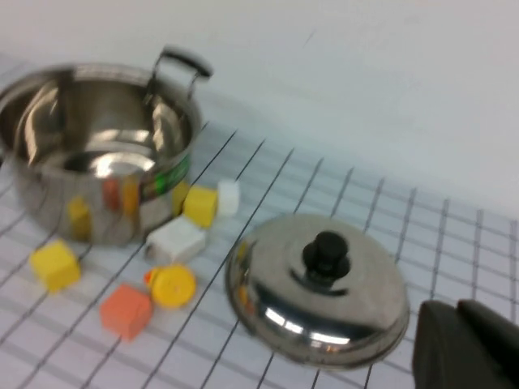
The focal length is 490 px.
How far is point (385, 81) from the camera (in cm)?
66.9
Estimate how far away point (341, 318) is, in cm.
50.6
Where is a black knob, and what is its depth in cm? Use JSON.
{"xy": [325, 257], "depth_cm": 51.6}
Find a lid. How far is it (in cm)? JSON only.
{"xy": [316, 288], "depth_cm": 51.8}
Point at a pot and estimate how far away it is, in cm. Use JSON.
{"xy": [98, 137], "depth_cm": 67.6}
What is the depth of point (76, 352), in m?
0.48
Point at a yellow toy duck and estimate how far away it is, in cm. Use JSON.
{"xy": [172, 284], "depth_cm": 51.3}
